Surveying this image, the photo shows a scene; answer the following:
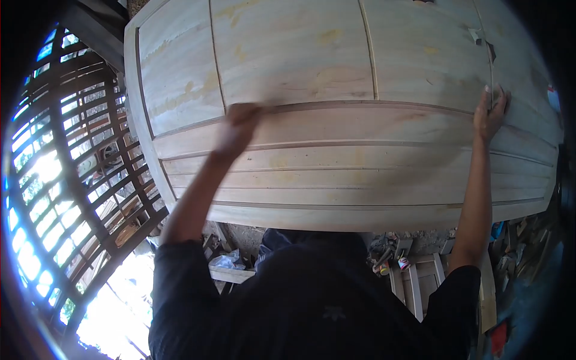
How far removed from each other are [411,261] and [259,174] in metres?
1.819

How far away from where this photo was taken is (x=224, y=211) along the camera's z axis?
0.561 m

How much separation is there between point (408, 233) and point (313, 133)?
155.5cm

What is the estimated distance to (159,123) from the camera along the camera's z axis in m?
0.455

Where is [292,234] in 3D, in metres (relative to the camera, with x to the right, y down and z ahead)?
(0.004, 0.144, 0.529)

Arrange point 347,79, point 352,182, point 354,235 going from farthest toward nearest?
point 354,235 → point 352,182 → point 347,79

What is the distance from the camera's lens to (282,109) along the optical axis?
1.192 feet

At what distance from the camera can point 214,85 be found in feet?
1.197

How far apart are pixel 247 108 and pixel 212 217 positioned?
1.348 feet

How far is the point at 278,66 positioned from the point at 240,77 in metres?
0.089

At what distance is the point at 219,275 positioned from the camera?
1.531m

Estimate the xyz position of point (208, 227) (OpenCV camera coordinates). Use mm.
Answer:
(-1001, 512, 2037)

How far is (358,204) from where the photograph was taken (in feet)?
1.460

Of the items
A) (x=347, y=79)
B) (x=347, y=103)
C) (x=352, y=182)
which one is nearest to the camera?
(x=347, y=79)

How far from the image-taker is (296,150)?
40.8 centimetres

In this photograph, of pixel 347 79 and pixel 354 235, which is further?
pixel 354 235

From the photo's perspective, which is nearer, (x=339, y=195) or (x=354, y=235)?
(x=339, y=195)

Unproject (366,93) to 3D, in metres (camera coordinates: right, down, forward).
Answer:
(0.147, -0.181, 0.307)

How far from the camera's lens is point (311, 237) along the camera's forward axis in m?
0.502

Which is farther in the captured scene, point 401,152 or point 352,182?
point 352,182

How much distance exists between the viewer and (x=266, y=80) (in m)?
0.338

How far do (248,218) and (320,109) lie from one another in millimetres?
378

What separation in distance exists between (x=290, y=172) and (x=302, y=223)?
0.154 metres
